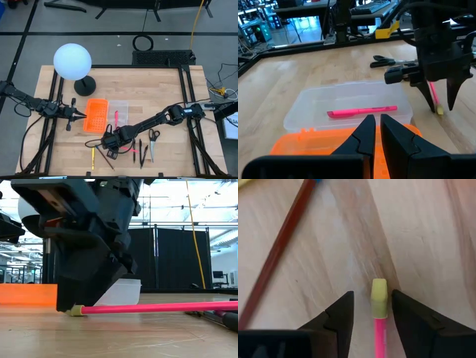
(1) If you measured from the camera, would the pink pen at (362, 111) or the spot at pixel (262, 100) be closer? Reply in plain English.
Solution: The pink pen at (362, 111) is closest.
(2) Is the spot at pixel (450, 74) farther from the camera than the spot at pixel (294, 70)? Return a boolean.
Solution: false
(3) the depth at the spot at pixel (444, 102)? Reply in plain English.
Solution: 31.8 cm.
